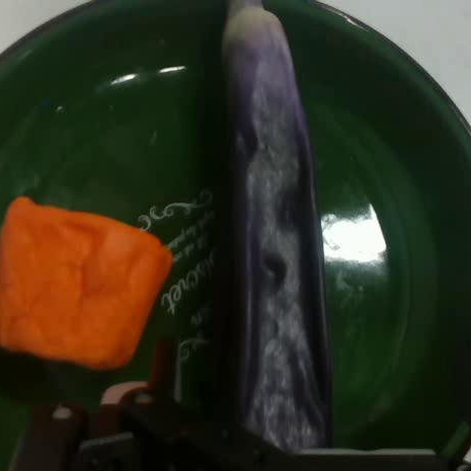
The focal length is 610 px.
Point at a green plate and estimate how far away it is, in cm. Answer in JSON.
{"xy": [414, 142], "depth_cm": 25.4}
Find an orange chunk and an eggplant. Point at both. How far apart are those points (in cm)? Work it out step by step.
Orange chunk: at (77, 294), depth ≈ 19.0 cm
Eggplant: at (276, 263), depth ≈ 20.6 cm
Gap in the image plane ≈ 6.4 cm
Depth gap = 20.6 - 19.0 = 1.6 cm
Straight-line distance = √(gap in the image plane² + depth gap²) = √(6.4² + 1.6²) = 6.6 cm
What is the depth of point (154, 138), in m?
0.262
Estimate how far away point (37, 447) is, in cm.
11.1
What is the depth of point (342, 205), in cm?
25.9
